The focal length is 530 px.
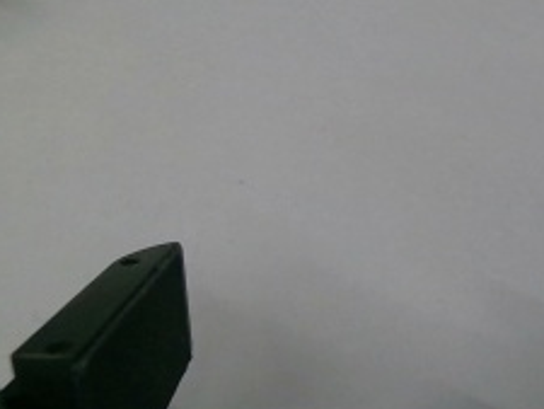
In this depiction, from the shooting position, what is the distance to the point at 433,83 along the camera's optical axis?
0.646 ft

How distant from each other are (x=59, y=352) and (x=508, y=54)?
208 mm

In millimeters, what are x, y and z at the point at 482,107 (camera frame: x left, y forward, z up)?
(-78, 187, 36)

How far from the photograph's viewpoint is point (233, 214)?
0.15 m

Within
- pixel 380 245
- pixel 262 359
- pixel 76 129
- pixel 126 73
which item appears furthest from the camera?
pixel 126 73

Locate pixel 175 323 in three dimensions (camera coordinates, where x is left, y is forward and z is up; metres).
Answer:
(0.016, 0.089, -0.020)

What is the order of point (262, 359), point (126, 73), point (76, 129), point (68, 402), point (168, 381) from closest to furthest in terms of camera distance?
point (68, 402) → point (168, 381) → point (262, 359) → point (76, 129) → point (126, 73)

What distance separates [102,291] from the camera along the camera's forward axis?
0.08 metres

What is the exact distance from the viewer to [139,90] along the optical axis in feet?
0.63

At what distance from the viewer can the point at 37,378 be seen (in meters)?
0.06

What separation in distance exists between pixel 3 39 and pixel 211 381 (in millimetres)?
160

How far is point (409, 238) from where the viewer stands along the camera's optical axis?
14.7 cm

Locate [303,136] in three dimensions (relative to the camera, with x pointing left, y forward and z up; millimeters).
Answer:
(-11, 176, 22)

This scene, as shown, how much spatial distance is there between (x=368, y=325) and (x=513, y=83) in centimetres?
12.5

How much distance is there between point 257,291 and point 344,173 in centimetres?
5.1

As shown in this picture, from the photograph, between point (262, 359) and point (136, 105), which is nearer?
point (262, 359)

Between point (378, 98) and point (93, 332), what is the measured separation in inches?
5.80

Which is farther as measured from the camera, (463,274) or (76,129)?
(76,129)

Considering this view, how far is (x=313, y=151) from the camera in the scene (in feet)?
0.56

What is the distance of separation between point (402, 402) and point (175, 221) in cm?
7.8

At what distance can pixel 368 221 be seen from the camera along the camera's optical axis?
0.15 metres

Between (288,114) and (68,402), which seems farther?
(288,114)

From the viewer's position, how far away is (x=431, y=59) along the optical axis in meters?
0.21
